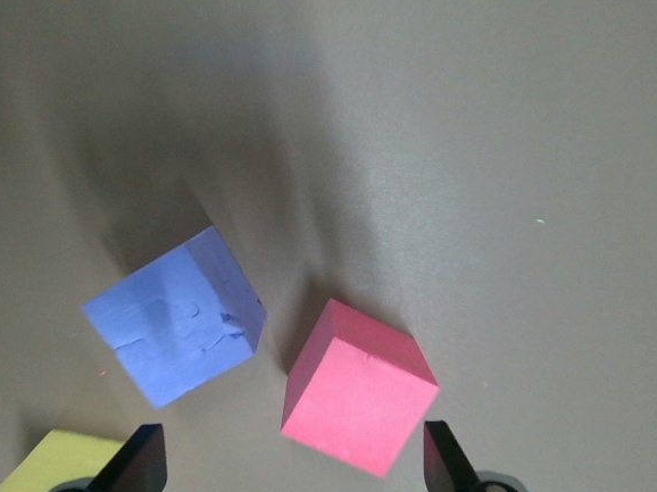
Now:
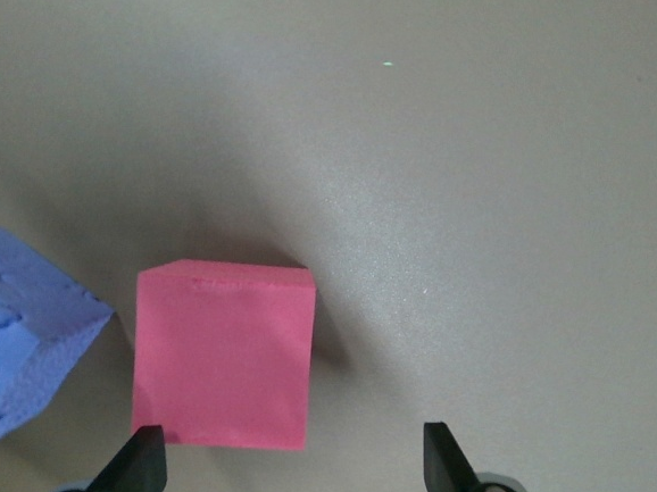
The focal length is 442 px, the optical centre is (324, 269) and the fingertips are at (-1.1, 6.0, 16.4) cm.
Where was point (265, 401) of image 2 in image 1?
[373, 441]
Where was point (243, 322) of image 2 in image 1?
[384, 391]
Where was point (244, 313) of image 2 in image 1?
[388, 386]
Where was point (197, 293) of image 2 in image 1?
[364, 363]
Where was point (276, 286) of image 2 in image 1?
[416, 377]
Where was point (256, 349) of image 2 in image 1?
[383, 410]
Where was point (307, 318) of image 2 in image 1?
[425, 404]
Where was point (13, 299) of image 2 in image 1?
[236, 311]
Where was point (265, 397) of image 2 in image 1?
[375, 439]
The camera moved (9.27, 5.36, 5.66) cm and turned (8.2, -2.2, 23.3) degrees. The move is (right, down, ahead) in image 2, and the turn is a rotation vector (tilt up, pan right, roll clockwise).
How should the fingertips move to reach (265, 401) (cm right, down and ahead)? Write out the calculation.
Match in image 1: (373, 441)
Lens distortion: small
With the camera's turn undone = (373, 441) rotated by (-8.2, 2.2, -23.3) degrees = (476, 478)
Shift in x = 476 - 265 = 211 px
Pixels from centre = 476 - 324 = 152 px
Depth = (focal length * move right - pixels from centre * move ahead) / shift = (442 * 9.27 - 152 * 5.66) / 211 = (4097.34 - 860.32) / 211 = 3237.02 / 211 = 15.3 cm
Right of the camera = (x - centre x) * depth / focal length = (265 - 324) * 15.3 / 442 = -2.0 cm
Down from the camera = (y - centre y) * depth / focal length = (401 - 269) * 15.3 / 442 = 4.6 cm
Offset = (right, down, depth) - fingertips = (-2.0, 4.6, 15.3) - (-1.1, 6.0, 16.4) = (-0.9, -1.4, -1.1) cm
Between the fingers? maybe
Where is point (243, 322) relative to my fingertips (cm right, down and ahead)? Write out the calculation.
Match in image 1: (384, 391)
Lens distortion: small
With the camera's turn undone = (384, 391) rotated by (-8.2, 2.2, -23.3) degrees = (463, 422)
Shift in x = 463 - 243 = 220 px
Pixels from centre = 463 - 324 = 139 px
Depth = (focal length * move right - pixels from centre * move ahead) / shift = (442 * 9.27 - 139 * 5.66) / 220 = (4097.34 - 786.74) / 220 = 3310.6 / 220 = 15.0 cm
Right of the camera = (x - centre x) * depth / focal length = (243 - 324) * 15.0 / 442 = -2.7 cm
Down from the camera = (y - centre y) * depth / focal length = (322 - 269) * 15.0 / 442 = 1.8 cm
Offset = (right, down, depth) - fingertips = (-2.7, 1.8, 15.0) - (-1.1, 6.0, 16.4) = (-1.6, -4.2, -1.4) cm
Between the fingers? no
